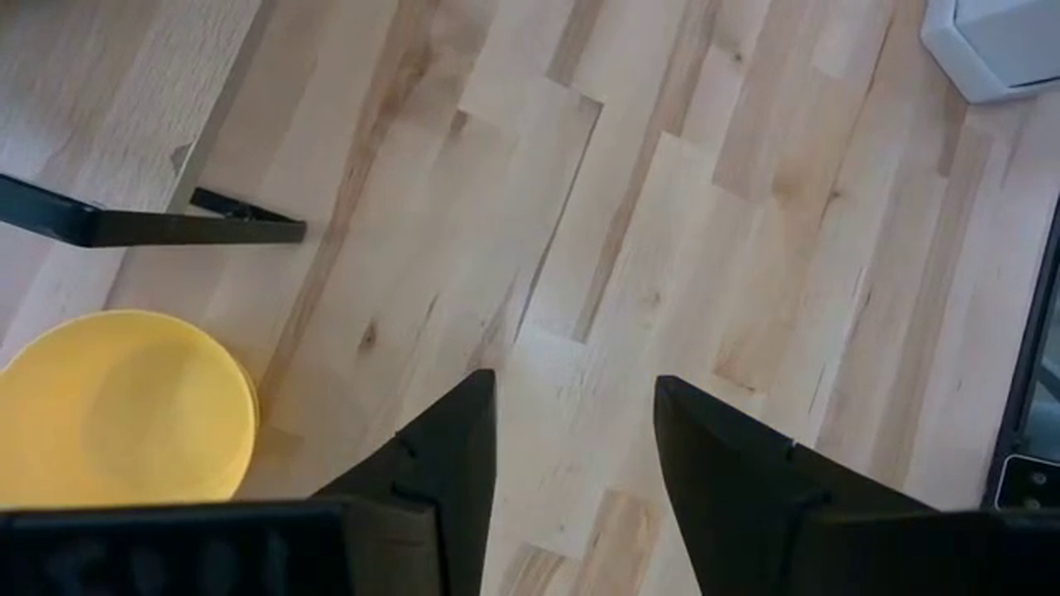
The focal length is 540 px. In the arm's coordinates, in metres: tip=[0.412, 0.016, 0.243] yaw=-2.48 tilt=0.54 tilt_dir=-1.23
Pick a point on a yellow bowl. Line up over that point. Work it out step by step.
Yellow bowl: pixel (130, 399)
Where the gripper would land: (483, 392)
Offset right in the picture ≈ -0.198 m
Offset up in the picture ≈ -0.004 m
Picture right, in the arm's axes = (cos(yaw), sin(yaw)) = (cos(-2.48), sin(-2.48)) = (-0.789, -0.614)
Picture up, in the arm's axes = (-sin(yaw), cos(yaw)) = (0.614, -0.789)
Move = offset right × picture right + offset up × picture up = -0.198 × (-0.789, -0.614) + (-0.004) × (0.614, -0.789) = (0.154, 0.125) m
New position = tip + move = (0.412, 0.016) + (0.154, 0.125) = (0.566, 0.141) m
Distance to move = √(0.154² + 0.125²) = 0.198 m
Lined up before the move (within 0.02 m)? 0.198 ≥ 0.02, so no
